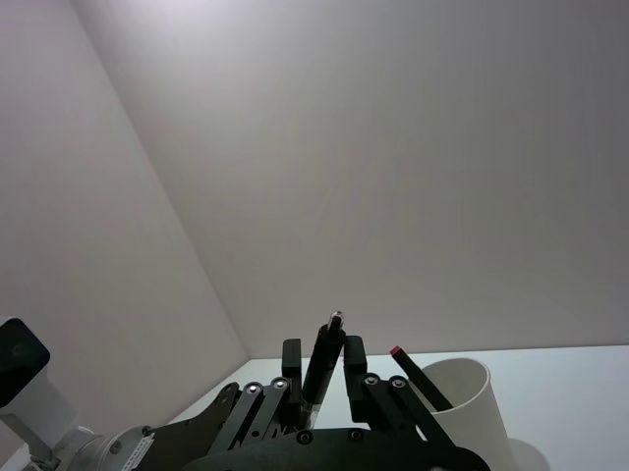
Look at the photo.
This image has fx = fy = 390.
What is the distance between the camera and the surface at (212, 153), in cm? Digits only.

81.1

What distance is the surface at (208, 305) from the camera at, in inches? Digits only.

38.3

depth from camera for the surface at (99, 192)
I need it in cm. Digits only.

84.2

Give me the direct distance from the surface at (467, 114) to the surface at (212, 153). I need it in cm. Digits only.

51.7

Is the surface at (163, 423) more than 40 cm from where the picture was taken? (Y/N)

Y

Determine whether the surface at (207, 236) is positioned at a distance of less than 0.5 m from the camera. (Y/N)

N

